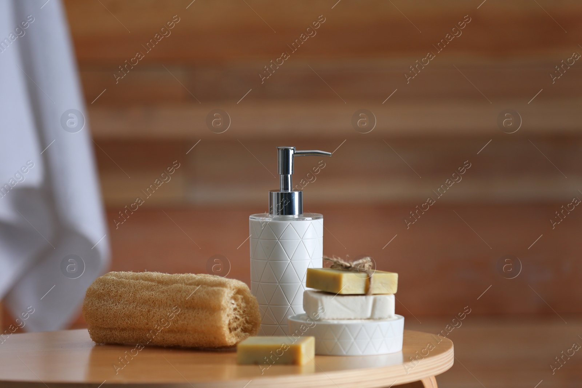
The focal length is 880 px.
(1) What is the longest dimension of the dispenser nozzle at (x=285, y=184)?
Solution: 2.7 in
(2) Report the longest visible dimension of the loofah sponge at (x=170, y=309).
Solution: 6.4 in
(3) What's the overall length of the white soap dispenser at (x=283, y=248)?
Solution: 7.3 in
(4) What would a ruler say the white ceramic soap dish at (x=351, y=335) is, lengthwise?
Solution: 3.9 in
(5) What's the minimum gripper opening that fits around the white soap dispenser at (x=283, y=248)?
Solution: 2.8 in
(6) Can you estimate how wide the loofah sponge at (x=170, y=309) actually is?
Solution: 2.6 in
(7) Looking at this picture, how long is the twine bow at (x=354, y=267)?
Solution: 1.9 in
